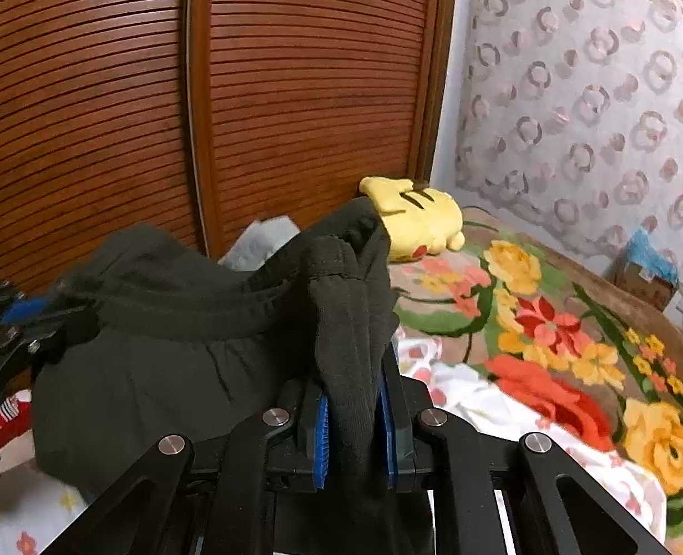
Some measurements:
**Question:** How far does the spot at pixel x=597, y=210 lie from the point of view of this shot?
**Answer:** It's roughly 127.6 cm from the lens.

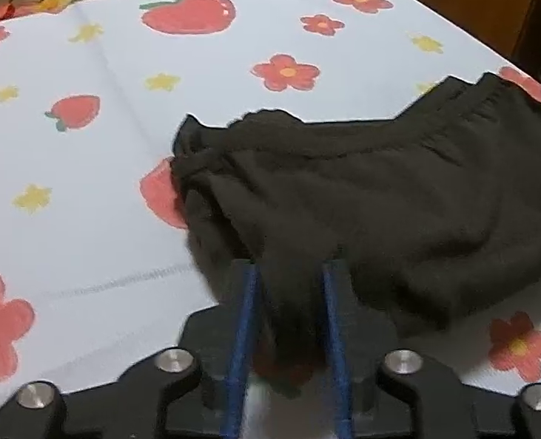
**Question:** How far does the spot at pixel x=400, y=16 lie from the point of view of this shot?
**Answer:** It's roughly 35.4 cm from the lens.

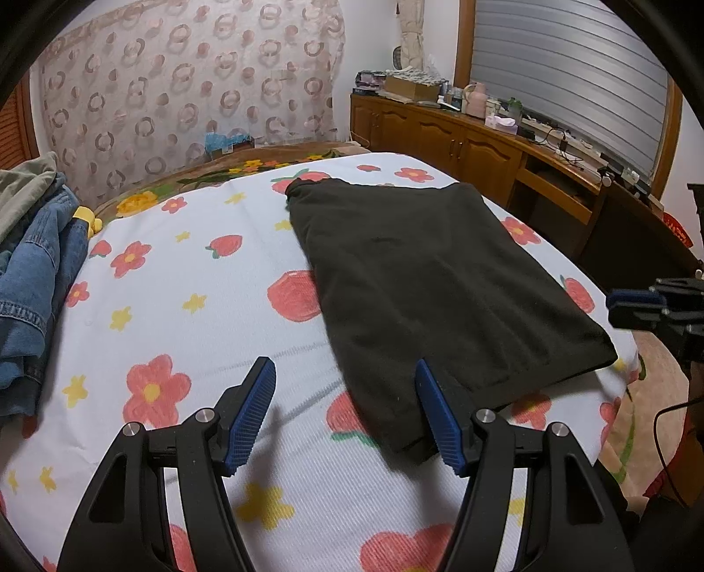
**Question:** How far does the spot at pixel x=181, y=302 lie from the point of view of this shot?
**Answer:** It's roughly 17.7 cm from the lens.

